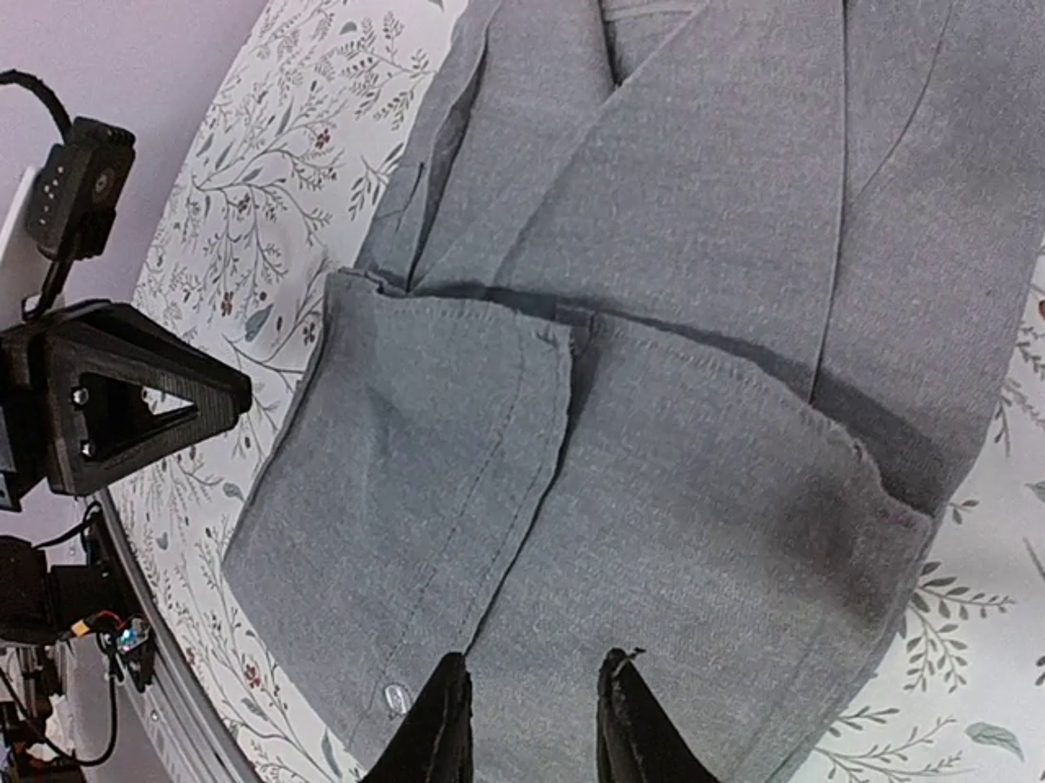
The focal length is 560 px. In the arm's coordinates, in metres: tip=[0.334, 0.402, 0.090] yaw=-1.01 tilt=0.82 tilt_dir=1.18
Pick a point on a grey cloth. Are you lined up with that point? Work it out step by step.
Grey cloth: at (560, 449)
Spot straight below the gripper: (650, 610)
Error right in the image ≈ -0.022 m
Error up in the image ≈ 0.047 m
Image right, in the arm's axes = (cos(yaw), sin(yaw)) = (cos(-1.01), sin(-1.01)) = (0.532, -0.847)
Image up, in the arm's axes = (-sin(yaw), cos(yaw)) = (0.847, 0.532)
Move = error right * image right + error up * image up = -0.022 * (0.532, -0.847) + 0.047 * (0.847, 0.532) = (0.028, 0.044) m
New position = tip + move = (0.334, 0.402) + (0.028, 0.044) = (0.362, 0.446) m
Length of the move = sqrt(0.028^2 + 0.044^2) = 0.052 m
Lined up (within 0.02 m)? 0.052 >= 0.02, so no
